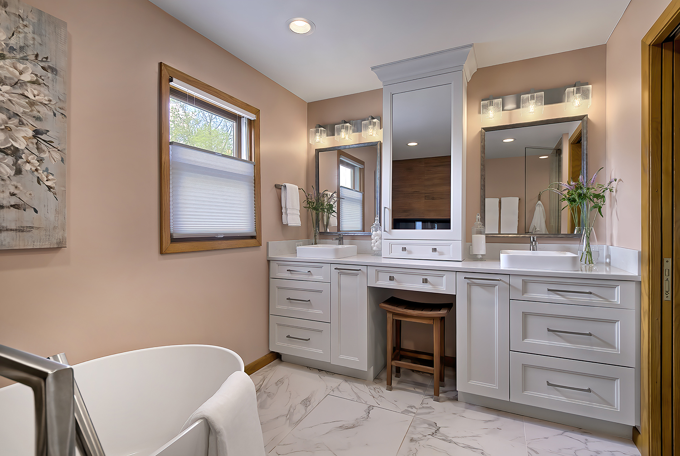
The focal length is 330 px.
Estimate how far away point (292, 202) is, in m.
3.000
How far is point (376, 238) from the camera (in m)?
2.969
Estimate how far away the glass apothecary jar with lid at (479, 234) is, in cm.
252.7
